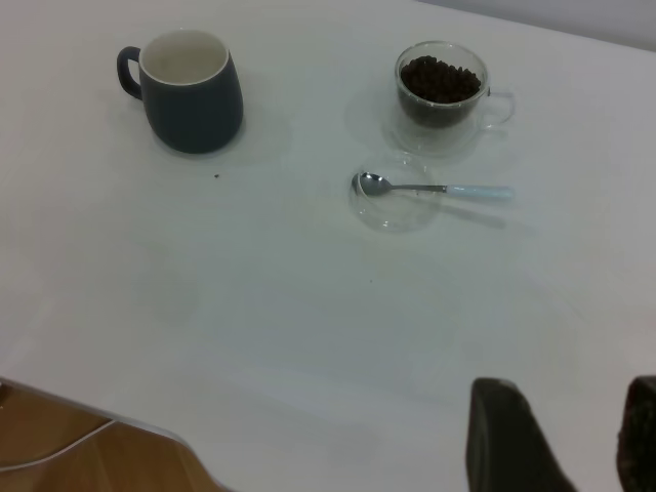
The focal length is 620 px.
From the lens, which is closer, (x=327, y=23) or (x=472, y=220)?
(x=472, y=220)

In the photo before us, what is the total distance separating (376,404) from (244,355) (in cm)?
11.2

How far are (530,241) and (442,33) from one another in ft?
0.959

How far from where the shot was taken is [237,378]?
0.491 metres

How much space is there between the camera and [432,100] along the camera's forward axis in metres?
0.581

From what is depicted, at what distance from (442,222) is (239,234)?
187 millimetres

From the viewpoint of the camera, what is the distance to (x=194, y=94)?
0.550 meters

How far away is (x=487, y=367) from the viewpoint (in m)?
0.499

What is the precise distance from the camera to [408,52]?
1.932 ft

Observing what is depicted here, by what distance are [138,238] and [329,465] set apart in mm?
262

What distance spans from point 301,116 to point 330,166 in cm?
7.4

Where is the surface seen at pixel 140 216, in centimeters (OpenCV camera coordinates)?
(-16.7, -3.2, 57.6)

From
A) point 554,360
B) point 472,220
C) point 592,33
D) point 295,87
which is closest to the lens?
point 554,360

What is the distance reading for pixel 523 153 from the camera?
2.046 ft

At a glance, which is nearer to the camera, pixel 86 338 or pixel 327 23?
pixel 86 338

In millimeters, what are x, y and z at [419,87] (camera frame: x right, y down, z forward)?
(90, -153, 583)

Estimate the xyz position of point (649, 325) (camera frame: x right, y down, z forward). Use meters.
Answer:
(0.271, 0.061, 0.522)

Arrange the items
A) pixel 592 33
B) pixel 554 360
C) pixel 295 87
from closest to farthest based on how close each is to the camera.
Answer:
1. pixel 554 360
2. pixel 295 87
3. pixel 592 33

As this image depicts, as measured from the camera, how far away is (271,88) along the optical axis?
67.0 cm

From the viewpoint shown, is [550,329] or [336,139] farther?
[336,139]

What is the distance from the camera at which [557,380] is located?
49.4 centimetres

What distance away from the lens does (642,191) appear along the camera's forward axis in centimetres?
59.9

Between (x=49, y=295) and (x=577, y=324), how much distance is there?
17.40 inches
